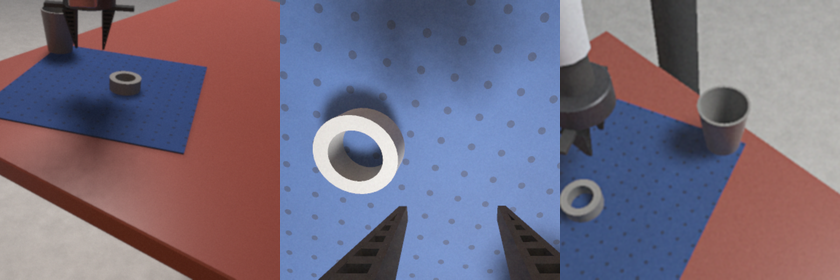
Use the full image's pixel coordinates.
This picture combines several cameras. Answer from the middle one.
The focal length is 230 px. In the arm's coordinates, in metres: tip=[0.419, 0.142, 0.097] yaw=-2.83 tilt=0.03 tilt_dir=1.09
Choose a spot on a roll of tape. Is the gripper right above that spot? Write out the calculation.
Roll of tape: pixel (343, 165)
Where the gripper would land: (453, 156)
Gap right in the image ~ -0.069 m
Gap up in the image ~ -0.002 m
Image right, in the arm's axes = (cos(yaw), sin(yaw)) = (cos(-2.83), sin(-2.83)) = (-0.952, -0.307)
Image up, in the arm's axes = (-sin(yaw), cos(yaw)) = (0.307, -0.952)
Move = gap right * image right + gap up * image up = -0.069 * (-0.952, -0.307) + (-0.002) * (0.307, -0.952) = (0.065, 0.023) m
Target = tip + move = (0.419, 0.142) + (0.065, 0.023) = (0.484, 0.165) m
Distance to move = sqrt(0.065**2 + 0.023**2) = 0.069 m
Lined up (within 0.02 m)? 0.069 >= 0.02, so no
